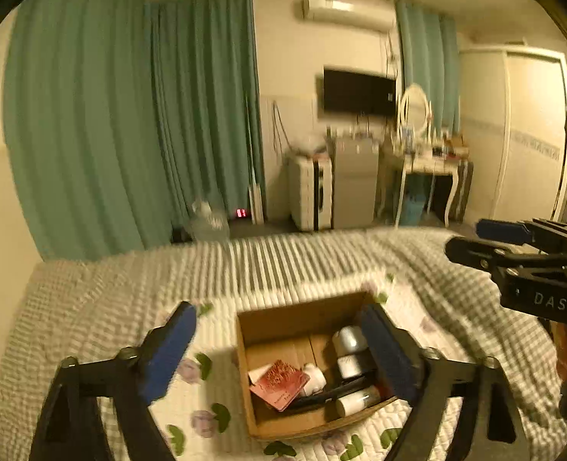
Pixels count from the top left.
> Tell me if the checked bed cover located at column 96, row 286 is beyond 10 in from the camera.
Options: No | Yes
Yes
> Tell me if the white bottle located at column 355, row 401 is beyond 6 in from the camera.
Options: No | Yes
Yes
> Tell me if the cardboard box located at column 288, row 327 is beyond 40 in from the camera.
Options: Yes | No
No
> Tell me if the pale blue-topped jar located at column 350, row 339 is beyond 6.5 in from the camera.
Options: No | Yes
Yes
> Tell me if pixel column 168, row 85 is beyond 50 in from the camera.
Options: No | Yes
Yes
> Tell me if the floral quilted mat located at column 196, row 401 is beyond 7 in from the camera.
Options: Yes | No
Yes
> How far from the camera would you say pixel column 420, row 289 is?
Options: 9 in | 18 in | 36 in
18 in
